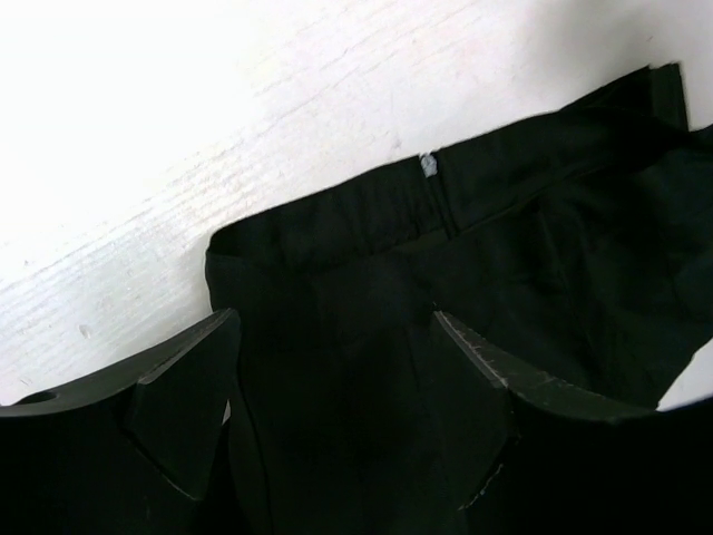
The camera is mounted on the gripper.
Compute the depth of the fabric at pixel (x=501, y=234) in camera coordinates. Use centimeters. Around 24.3 cm.
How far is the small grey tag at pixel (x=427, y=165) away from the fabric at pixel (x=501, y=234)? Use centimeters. Around 5.7 cm.
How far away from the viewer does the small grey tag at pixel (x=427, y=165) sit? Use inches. Around 9.3 in.
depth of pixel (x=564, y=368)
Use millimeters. Around 255 mm.
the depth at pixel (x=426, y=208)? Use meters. Around 0.235 m.
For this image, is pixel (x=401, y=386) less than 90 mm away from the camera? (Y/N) N.
